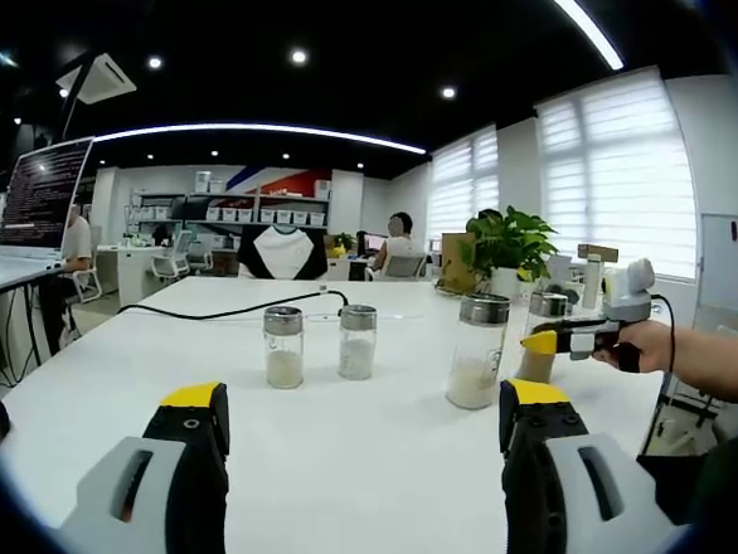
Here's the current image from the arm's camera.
Is it the potted plant at (509, 247) or point (321, 456) that's closer to the camera?
Answer:
point (321, 456)
Give me the depth of point (253, 189). Roughly is fine.
Answer:
4748 mm
More than 200 mm between the camera and the taller jar at (476, 351)?
Answer:
yes
How much distance lies between the taller jar at (476, 351) and point (261, 233), point to point? Roughly is fine.
Answer:
1259 mm
How far from the camera would you say point (365, 203) is? Roughly is fine.
Answer:
5522 mm
Compare the depth of point (261, 233) and point (573, 207); which is closer to the camera?
Answer:
point (261, 233)
